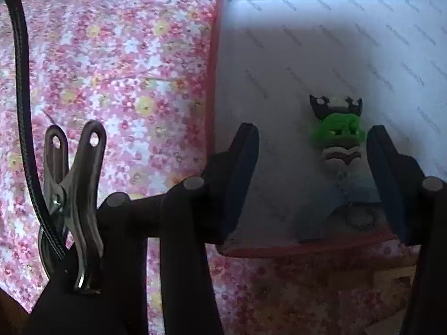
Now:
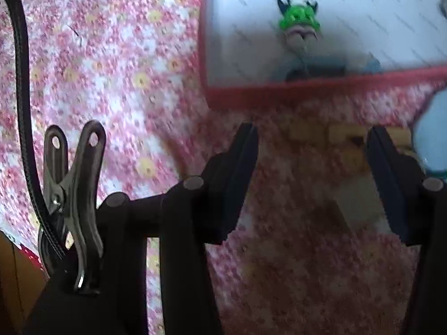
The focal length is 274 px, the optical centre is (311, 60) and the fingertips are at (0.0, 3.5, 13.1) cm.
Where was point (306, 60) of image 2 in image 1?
[349, 192]
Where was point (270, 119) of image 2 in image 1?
[306, 262]
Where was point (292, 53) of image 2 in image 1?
[330, 178]
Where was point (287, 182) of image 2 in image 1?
[323, 324]
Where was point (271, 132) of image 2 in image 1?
[305, 275]
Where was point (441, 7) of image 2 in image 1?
out of view
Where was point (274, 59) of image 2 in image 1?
[306, 185]
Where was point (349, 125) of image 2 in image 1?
[394, 264]
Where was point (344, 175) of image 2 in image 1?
[383, 310]
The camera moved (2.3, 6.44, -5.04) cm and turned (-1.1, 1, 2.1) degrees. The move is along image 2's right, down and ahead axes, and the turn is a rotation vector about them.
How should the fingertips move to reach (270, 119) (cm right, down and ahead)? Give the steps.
Same point in image 1: (306, 262)
Lens distortion: too large to triangulate
Depth ≈ 16.6 cm
Right of the camera = (x - centre x) · depth / focal length = (270 - 311) · 16.6 / 274 = -2.5 cm
Down from the camera = (y - centre y) · depth / focal length = (119 - 60) · 16.6 / 274 = 3.6 cm
Offset = (right, down, depth) - fingertips = (-2.5, 3.6, 16.6) - (0.0, 3.5, 13.1) = (-2.5, 0.1, 3.5) cm
If I closed now, would that point be between the fingertips? no
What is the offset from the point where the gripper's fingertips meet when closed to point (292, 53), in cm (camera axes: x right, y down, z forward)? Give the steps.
Same point in image 1: (330, 178)
Lens distortion: small
With the camera's turn undone = (330, 178) rotated by (1.1, -1, -2.1) degrees = (329, 171)
Disparity in y = 171 - 53 = 118 px
Pixels from centre = 171 - 60 = 111 px
Depth = (focal length · move down - pixels from centre · move ahead) / disparity = (274 · 6.44 - 111 · (-5.04)) / 118 = (1764.56 - (-559.44)) / 118 = 2324 / 118 = 19.7 cm
Right of the camera = (x - centre x) · depth / focal length = (292 - 311) · 19.7 / 274 = -1.4 cm
Down from the camera = (y - centre y) · depth / focal length = (53 - 60) · 19.7 / 274 = -0.5 cm
Offset = (right, down, depth) - fingertips = (-1.4, -0.5, 19.7) - (0.0, 3.5, 13.1) = (-1.4, -4.0, 6.6) cm
If I closed now, would that point be between the fingertips? no
